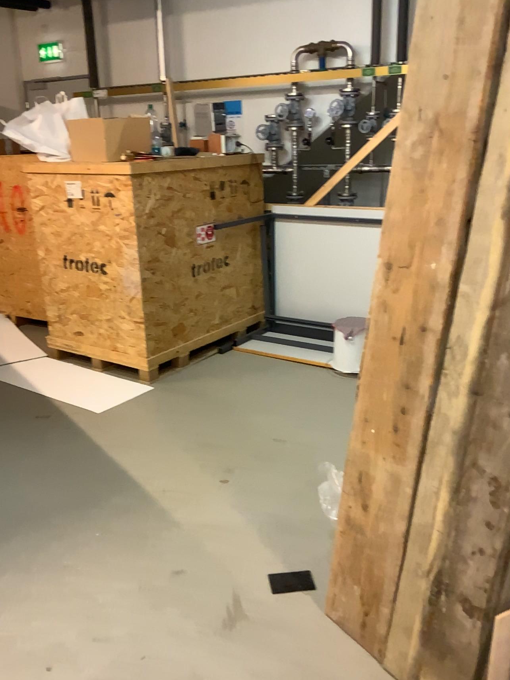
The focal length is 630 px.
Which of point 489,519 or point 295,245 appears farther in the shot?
point 295,245

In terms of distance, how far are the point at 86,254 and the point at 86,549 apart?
2.23 metres

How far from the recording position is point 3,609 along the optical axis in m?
2.14

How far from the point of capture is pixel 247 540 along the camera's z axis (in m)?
2.48

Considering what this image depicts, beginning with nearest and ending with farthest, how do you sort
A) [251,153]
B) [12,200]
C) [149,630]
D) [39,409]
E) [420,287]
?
[420,287], [149,630], [39,409], [12,200], [251,153]

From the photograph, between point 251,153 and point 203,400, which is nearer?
point 203,400

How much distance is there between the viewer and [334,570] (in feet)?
6.73

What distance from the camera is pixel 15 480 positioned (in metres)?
2.96

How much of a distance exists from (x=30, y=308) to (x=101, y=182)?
1435mm

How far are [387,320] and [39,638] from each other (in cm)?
149

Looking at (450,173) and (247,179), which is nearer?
(450,173)

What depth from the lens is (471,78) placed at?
155 centimetres

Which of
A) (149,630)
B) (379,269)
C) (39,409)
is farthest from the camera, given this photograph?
(39,409)

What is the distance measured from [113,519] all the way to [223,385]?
4.96 feet

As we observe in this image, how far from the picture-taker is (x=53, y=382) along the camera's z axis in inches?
161

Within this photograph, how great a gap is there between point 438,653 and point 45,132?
12.1ft

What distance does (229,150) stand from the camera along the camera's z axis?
4.80 m

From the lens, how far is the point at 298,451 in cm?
319

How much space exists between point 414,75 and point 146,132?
103 inches

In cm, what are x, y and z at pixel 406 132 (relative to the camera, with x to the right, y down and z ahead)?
(41, -57, 173)

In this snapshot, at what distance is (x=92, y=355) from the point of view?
4.35 m

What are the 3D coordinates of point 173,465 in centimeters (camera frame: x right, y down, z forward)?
(-40, 61, 307)

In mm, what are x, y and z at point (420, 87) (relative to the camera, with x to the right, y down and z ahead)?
(442, -674, 1700)
